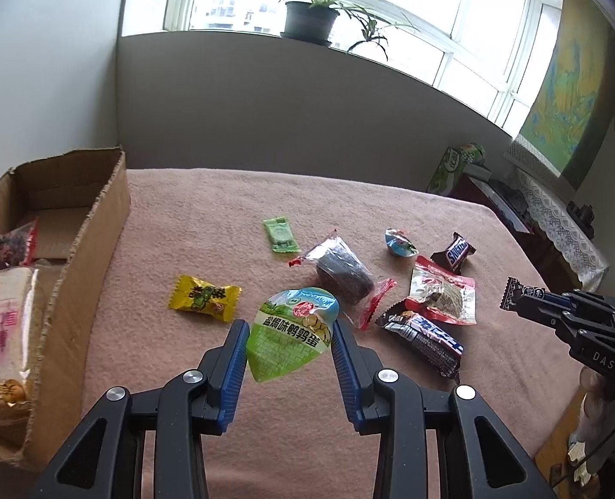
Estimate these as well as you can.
What's the camera's distance to the yellow candy near <205, 297>? Report lengths in centimeters. Leave out the unit.
Answer:
17.1
Compared with the green carton near <454, 170>, is the green egg-shaped snack pack near <291, 338> closer to the camera? Reply YES or NO.
Answer:
YES
please estimate depth for the green candy near <280, 234>
Report lengths in centimeters. Leave out the unit.
Answer:
24.2
Tell me how far into the scene the cardboard box near <80, 247> sits, measured from the camera. Report lengths in centimeters. Leave out the unit.
Answer:
11.0
distance from camera to point <149, 218>? Report lengths in centimeters. Leave out the unit.
Answer:
22.0
